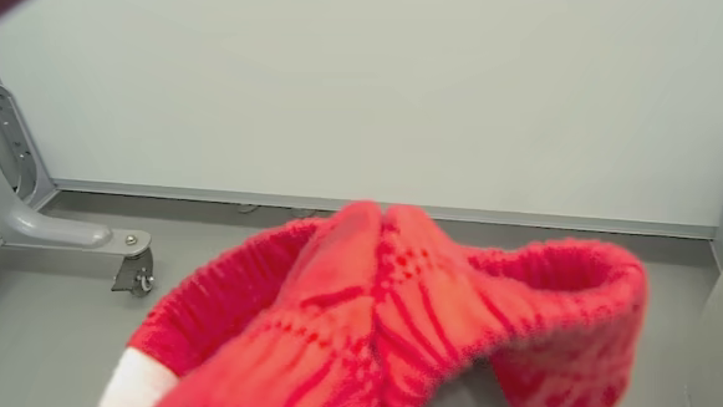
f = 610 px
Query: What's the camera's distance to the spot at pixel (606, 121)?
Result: 66.1 centimeters
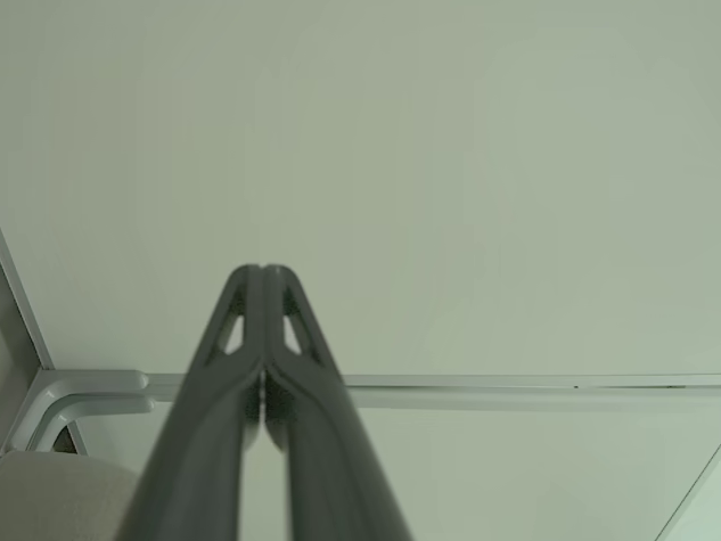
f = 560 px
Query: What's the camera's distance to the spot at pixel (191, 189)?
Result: 67.6 centimeters
